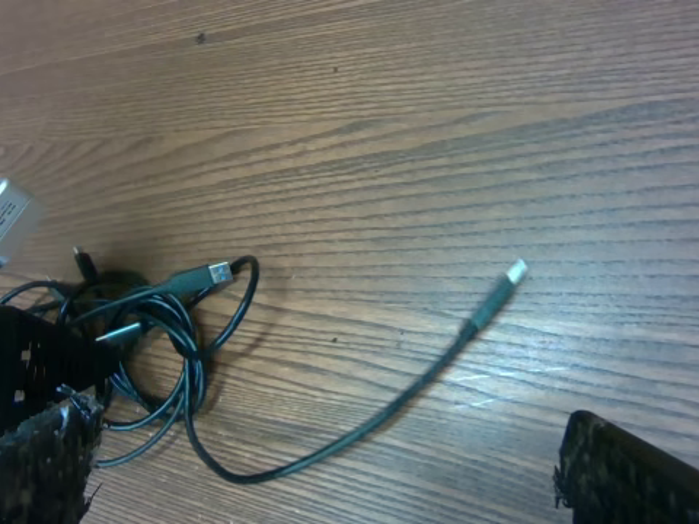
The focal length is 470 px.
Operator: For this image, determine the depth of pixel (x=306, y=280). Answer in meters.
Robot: 0.290 metres.
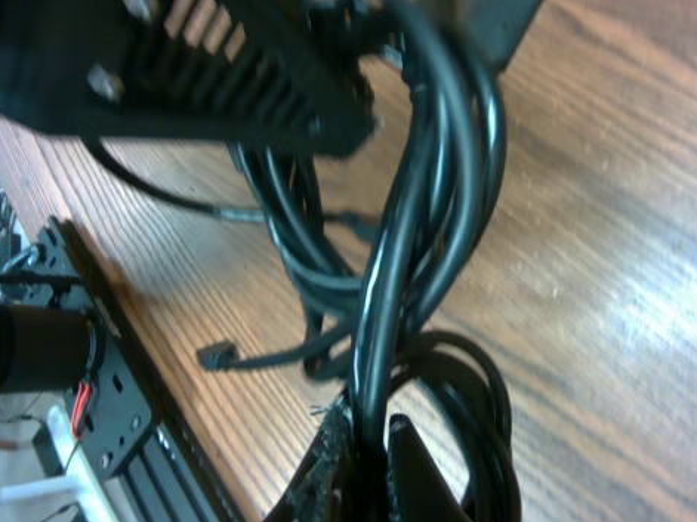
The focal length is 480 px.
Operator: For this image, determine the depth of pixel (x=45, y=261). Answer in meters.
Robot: 0.443 metres.
